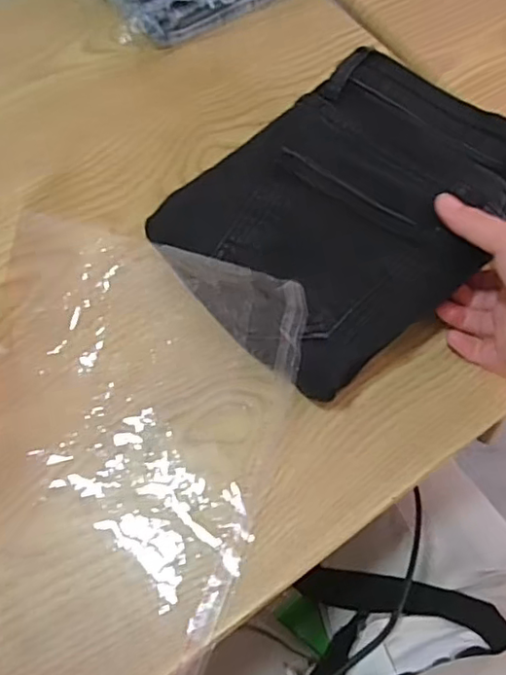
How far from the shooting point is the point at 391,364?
1.307 ft

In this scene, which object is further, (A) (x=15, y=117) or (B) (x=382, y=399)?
(A) (x=15, y=117)

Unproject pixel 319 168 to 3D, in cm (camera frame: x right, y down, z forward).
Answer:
(4.6, -11.6, 39.4)

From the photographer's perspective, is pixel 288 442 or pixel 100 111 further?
pixel 100 111

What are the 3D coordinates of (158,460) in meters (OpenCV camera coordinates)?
(-0.060, 0.078, 0.383)

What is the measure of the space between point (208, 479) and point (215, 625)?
0.081 meters

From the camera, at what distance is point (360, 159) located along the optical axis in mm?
391

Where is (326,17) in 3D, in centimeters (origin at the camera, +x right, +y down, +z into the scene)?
(6.8, -29.8, 52.5)

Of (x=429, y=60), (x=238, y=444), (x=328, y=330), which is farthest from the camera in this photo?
(x=429, y=60)

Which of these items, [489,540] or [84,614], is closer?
[84,614]

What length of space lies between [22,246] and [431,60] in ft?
1.237

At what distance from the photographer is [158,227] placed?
15.99 inches

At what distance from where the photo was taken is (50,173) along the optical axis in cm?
48.3

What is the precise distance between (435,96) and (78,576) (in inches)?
15.41

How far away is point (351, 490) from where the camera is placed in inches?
14.50

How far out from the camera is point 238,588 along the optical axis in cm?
35.0

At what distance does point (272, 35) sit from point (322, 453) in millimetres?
382

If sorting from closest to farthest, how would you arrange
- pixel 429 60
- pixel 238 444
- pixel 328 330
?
pixel 328 330
pixel 238 444
pixel 429 60

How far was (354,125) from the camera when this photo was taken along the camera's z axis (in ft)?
1.312

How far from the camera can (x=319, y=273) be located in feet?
1.210

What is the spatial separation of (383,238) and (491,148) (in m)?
0.102

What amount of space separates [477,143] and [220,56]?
26.0 cm

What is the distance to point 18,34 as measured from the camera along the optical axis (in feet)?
1.741
